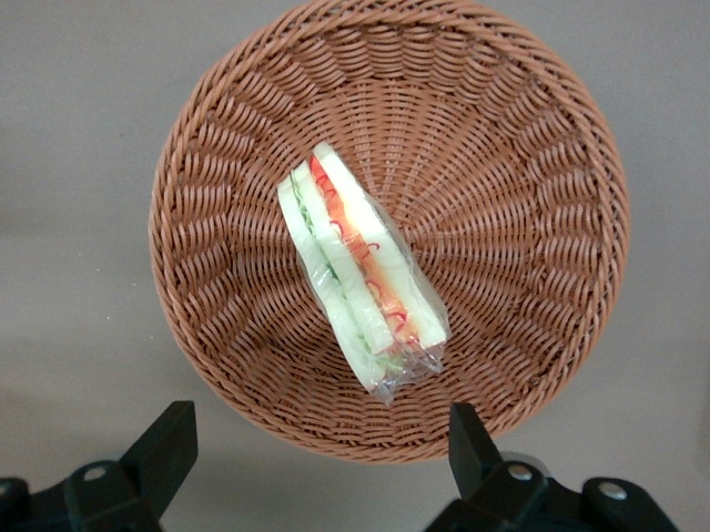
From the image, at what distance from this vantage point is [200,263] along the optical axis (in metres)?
0.291

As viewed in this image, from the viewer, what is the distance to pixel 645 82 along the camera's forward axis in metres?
0.293

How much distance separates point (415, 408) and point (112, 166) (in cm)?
28.4

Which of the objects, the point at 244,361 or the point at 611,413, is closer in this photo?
the point at 244,361

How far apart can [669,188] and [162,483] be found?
358 millimetres

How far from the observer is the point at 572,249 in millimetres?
278

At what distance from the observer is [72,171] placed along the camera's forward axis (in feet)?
1.028

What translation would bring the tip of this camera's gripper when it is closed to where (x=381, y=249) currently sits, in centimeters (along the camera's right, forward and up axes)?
(2.4, 5.9, 6.4)

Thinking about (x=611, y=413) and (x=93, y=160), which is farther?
(x=611, y=413)

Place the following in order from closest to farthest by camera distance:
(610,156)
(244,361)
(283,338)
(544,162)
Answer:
1. (610,156)
2. (544,162)
3. (244,361)
4. (283,338)

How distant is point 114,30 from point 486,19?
0.805 feet

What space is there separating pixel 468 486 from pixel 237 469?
297 mm

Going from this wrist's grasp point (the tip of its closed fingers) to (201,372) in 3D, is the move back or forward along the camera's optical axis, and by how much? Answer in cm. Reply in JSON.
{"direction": "forward", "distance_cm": 12.5}

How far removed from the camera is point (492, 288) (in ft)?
1.026

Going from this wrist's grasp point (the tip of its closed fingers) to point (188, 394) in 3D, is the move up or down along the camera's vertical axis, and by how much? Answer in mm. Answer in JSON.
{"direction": "down", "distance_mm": 47}

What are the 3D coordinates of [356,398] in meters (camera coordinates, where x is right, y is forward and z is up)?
(-0.001, 0.326, -0.096)

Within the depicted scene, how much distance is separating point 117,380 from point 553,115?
374 mm

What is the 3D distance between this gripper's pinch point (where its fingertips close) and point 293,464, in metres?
0.232

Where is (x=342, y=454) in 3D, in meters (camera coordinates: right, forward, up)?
(-0.011, 0.301, -0.129)

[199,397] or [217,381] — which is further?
[199,397]

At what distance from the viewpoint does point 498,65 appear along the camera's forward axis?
0.252 m

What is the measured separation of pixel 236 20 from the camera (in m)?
0.290

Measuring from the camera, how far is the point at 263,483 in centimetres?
36.7

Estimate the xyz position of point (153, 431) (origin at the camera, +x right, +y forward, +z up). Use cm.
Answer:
(-6.0, 12.5, -4.7)

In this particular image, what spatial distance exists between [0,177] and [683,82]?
0.490m

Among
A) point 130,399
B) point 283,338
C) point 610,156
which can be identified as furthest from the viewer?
point 130,399

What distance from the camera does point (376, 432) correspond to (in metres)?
0.308
